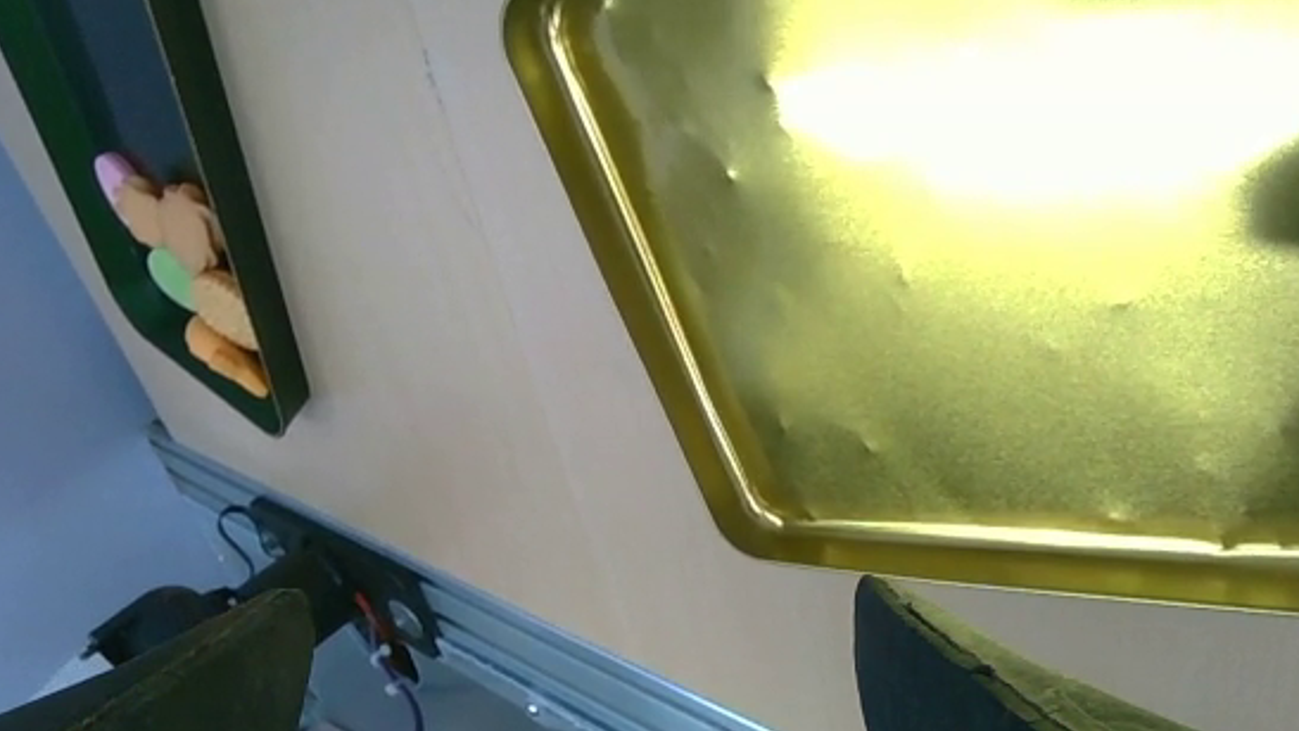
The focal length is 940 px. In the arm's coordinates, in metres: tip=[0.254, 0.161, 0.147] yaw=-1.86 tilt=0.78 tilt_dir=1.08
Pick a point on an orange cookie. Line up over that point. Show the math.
Orange cookie: pixel (188, 224)
Going straight down, the gripper lands at: (954, 305)
Offset right in the picture ≈ -0.352 m
Offset up in the picture ≈ -0.086 m (as if seen from straight overhead; perspective puts the point's pixel above the landing spot)
Picture right, in the arm's axes = (cos(yaw), sin(yaw)) = (cos(-1.86), sin(-1.86)) = (-0.285, -0.958)
Picture up, in the arm's axes = (-sin(yaw), cos(yaw)) = (0.958, -0.285)
Move = offset right · picture right + offset up · picture up = -0.352 · (-0.285, -0.958) + (-0.086) · (0.958, -0.285) = (0.018, 0.362) m
Goal = tip + move = (0.254, 0.161) + (0.018, 0.362) = (0.272, 0.523) m
Distance to move = √(0.018² + 0.362²) = 0.362 m
Lined up to begin with (within 0.02 m)? 0.362 ≥ 0.02, so no
